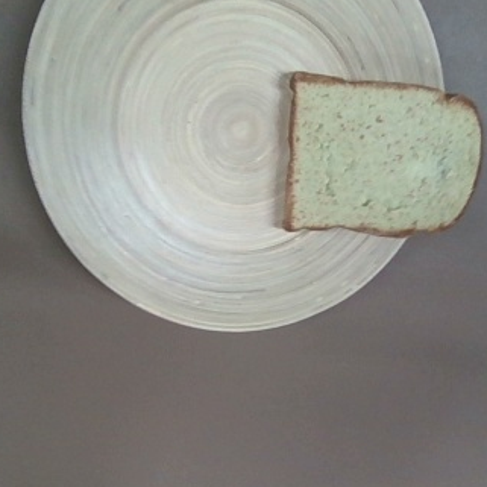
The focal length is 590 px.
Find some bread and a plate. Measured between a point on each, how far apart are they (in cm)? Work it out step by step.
Bread: at (386, 157), depth ≈ 43.7 cm
Plate: at (164, 59), depth ≈ 41.1 cm
Difference in the image plane ≈ 17.1 cm
Depth difference = 43.7 - 41.1 = 2.6 cm
Straight-line distance = √(difference in the image plane² + depth difference²) = √(17.1² + 2.6²) = 17.3 cm
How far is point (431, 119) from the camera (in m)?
0.424
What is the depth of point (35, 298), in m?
0.475
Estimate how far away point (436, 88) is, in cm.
42.1
